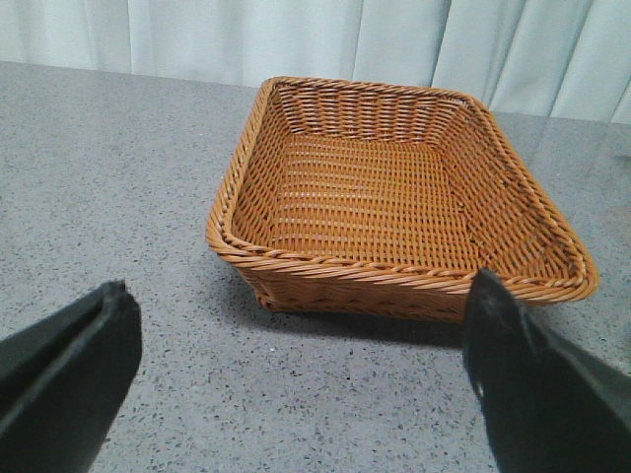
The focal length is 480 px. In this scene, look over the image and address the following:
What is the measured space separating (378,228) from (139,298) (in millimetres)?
195

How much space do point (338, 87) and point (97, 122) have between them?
276mm

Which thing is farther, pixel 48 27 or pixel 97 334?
pixel 48 27

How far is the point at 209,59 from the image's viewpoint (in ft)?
2.249

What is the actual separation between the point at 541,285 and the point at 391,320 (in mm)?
99

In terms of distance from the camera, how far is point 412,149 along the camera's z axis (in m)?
0.548

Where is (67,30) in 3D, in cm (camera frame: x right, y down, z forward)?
(-33.8, -25.1, 66.3)

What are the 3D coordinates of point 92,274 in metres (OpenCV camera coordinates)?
(-0.158, 0.042, 0.343)

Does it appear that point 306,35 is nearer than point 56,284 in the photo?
No

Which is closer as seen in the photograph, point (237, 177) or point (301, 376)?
point (301, 376)

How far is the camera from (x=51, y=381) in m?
0.071

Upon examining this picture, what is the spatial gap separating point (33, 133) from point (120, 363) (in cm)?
50.9

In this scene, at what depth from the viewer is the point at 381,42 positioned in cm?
66.8

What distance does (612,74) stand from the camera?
0.693 m

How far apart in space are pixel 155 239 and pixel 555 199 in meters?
0.398

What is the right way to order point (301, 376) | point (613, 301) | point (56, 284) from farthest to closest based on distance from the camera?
point (613, 301) → point (56, 284) → point (301, 376)

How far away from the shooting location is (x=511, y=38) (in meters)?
0.667

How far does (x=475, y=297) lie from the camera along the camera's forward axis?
0.101 metres

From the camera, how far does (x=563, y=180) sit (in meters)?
0.545

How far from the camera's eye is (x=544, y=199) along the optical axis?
364mm

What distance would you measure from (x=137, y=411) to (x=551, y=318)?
0.282m

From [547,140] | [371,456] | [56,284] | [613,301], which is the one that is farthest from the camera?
[547,140]

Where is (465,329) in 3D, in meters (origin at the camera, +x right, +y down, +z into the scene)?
(0.032, 0.024, 0.103)
